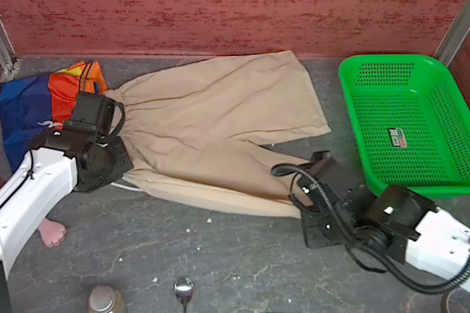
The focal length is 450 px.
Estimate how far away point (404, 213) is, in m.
0.540
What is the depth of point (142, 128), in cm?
104.9
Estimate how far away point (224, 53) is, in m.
1.275
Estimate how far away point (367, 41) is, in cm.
123.8
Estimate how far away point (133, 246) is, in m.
0.903
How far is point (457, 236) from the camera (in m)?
0.510
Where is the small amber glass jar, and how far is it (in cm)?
(106, 306), 72.3 cm
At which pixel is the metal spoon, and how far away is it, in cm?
(184, 286), 84.4 cm
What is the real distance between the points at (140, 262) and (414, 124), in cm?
71.7
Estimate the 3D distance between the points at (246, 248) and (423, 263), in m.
0.427
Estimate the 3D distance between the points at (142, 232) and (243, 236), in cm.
20.5
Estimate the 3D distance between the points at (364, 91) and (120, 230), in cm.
70.3
